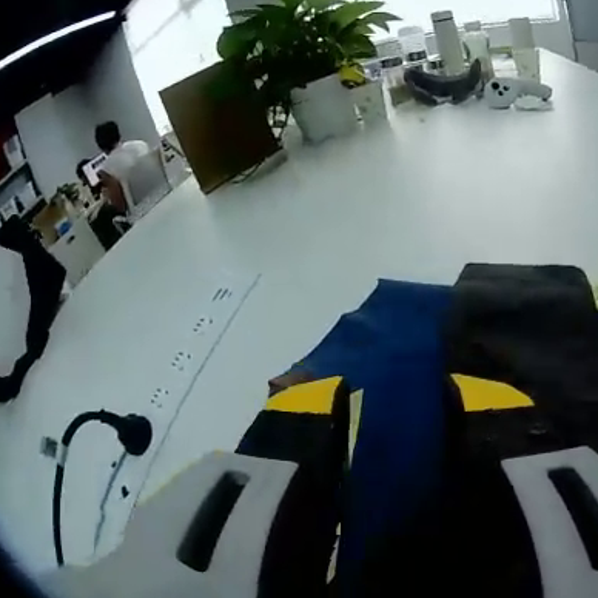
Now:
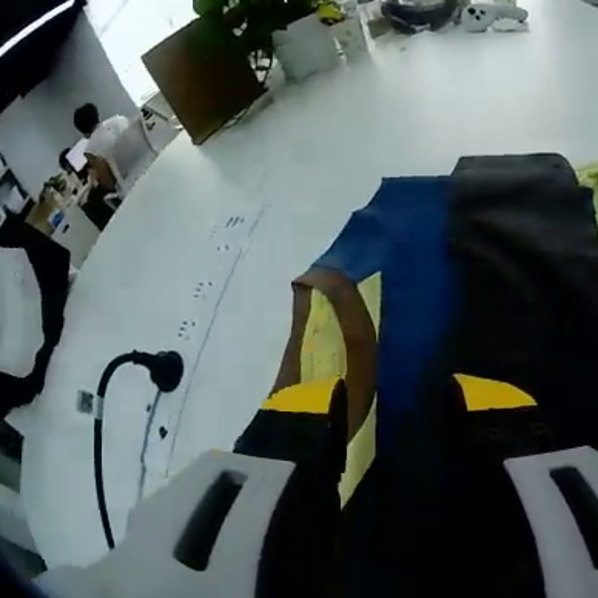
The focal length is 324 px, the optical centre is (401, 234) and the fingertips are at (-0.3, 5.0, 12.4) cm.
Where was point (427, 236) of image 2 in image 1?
[419, 355]
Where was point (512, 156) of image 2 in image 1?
[524, 266]
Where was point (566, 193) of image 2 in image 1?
[580, 316]
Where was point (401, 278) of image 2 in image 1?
[385, 398]
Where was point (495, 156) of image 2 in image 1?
[505, 265]
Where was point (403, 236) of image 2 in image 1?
[393, 349]
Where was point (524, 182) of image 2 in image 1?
[535, 299]
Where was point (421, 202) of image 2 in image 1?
[418, 312]
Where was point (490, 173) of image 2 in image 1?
[498, 285]
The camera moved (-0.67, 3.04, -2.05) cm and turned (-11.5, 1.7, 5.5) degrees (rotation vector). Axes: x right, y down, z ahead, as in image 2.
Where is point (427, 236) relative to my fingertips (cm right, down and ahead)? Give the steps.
Same point in image 1: (419, 355)
Lens distortion: too large to triangulate
Depth by eye ≈ 20.4 cm
Right of the camera = (x − centre x) × depth / focal length = (427 − 401) × 20.4 / 324 = 1.6 cm
Down from the camera = (y − centre y) × depth / focal length = (236 − 234) × 20.4 / 324 = 0.1 cm
From the fingertips = (right, down, depth) − fingertips = (1.6, 0.1, 20.4) − (-0.3, 5.0, 12.4) = (1.9, -4.9, 8.0) cm
Between the fingers? no
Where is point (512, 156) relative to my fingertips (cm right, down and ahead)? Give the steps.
Same point in image 1: (524, 266)
Lens distortion: too large to triangulate
Depth by eye ≈ 23.2 cm
Right of the camera ≈ 8.5 cm
Down from the camera ≈ -5.9 cm
From the fingertips = (right, down, depth) − fingertips = (8.5, -5.9, 23.2) − (-0.3, 5.0, 12.4) = (8.8, -10.9, 10.8) cm
Between the fingers? no
